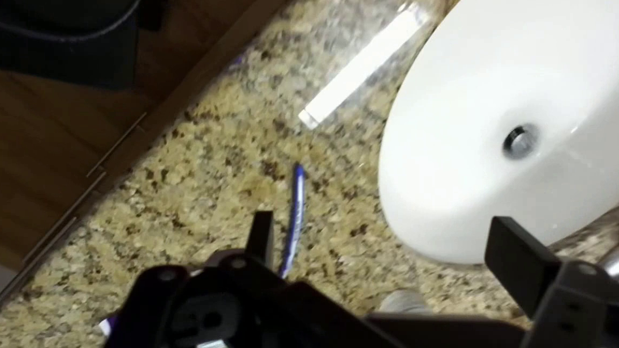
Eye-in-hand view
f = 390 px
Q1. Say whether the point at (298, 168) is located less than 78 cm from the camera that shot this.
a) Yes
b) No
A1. a) Yes

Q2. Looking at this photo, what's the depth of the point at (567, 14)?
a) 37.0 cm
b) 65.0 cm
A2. a) 37.0 cm

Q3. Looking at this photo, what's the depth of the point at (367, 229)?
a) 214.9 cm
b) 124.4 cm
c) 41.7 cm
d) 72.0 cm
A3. c) 41.7 cm

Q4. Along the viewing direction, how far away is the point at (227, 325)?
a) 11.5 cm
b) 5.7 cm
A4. a) 11.5 cm

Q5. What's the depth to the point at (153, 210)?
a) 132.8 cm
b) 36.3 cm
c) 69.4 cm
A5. b) 36.3 cm

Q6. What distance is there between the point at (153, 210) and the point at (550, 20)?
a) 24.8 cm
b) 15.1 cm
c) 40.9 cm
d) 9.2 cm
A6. c) 40.9 cm

